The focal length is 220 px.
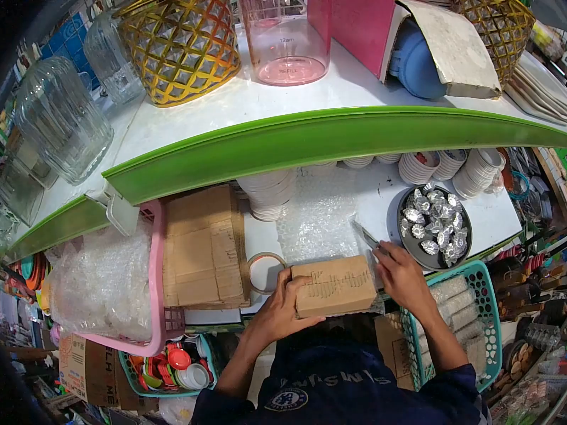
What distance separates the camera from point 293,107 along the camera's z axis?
0.13 metres

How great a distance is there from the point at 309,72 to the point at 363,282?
30.8cm

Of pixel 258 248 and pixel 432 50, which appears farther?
pixel 258 248

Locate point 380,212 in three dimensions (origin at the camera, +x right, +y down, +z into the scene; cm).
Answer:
(22.5, 0.0, 46.7)

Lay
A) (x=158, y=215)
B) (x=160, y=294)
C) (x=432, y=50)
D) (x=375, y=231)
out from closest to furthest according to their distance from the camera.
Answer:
(x=432, y=50), (x=160, y=294), (x=158, y=215), (x=375, y=231)

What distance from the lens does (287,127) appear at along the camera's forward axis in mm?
121

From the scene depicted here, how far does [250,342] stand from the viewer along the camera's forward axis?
0.32m

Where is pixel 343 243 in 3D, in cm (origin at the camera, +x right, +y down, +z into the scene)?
(12.5, 6.6, 44.0)

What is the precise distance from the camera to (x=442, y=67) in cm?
7.8

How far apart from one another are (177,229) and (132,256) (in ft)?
0.36

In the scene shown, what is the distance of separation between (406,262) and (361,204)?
18.0cm

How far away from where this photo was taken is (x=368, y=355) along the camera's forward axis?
0.43 meters

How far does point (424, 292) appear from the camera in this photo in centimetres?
31.2

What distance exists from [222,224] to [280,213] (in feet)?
0.46

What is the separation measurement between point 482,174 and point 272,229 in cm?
53.7

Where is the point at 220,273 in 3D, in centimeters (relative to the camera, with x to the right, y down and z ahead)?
(-9.9, 9.5, 32.0)

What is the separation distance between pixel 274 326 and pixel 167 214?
297mm

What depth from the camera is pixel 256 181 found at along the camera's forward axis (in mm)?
390

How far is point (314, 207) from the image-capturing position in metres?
0.44

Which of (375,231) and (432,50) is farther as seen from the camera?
(375,231)

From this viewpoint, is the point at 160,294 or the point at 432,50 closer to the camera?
the point at 432,50

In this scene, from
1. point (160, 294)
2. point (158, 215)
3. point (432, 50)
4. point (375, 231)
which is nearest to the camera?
point (432, 50)

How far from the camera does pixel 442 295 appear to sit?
19.24 inches
